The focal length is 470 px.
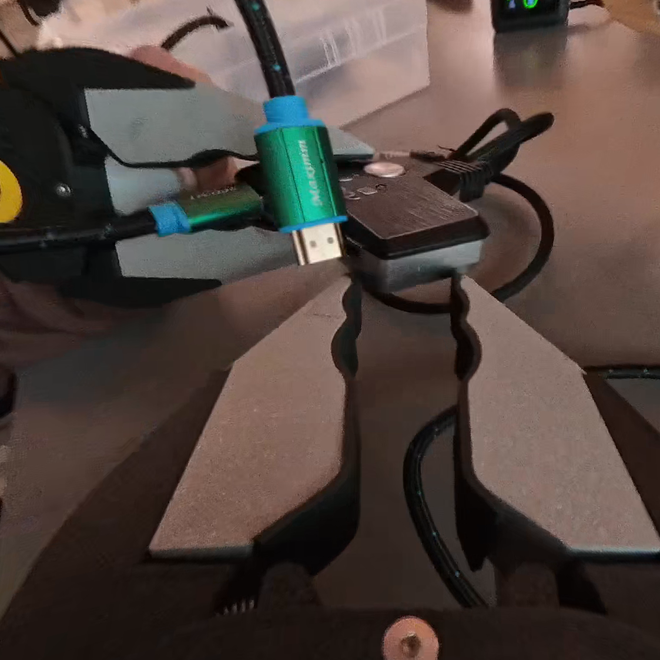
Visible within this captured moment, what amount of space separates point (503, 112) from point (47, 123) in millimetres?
210

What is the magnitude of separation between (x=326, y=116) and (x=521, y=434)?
396 millimetres

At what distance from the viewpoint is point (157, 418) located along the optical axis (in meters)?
0.265

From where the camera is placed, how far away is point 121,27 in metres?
0.496

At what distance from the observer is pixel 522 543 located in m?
0.064

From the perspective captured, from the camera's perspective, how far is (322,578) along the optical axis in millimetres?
182

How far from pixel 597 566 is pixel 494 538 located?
1.5 cm

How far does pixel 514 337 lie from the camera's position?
100 mm

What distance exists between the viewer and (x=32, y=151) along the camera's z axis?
7.54 inches

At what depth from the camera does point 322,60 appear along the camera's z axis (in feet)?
1.247

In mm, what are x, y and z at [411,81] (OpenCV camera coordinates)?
(77, -226, 421)

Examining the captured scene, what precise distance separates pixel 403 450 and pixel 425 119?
0.997ft

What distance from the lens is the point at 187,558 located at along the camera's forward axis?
67 mm

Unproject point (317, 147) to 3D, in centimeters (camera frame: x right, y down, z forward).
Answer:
(-0.2, -4.4, 11.6)

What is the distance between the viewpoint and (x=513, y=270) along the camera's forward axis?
0.819ft

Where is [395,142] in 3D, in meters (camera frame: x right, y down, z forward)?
(0.057, -0.154, 0.381)
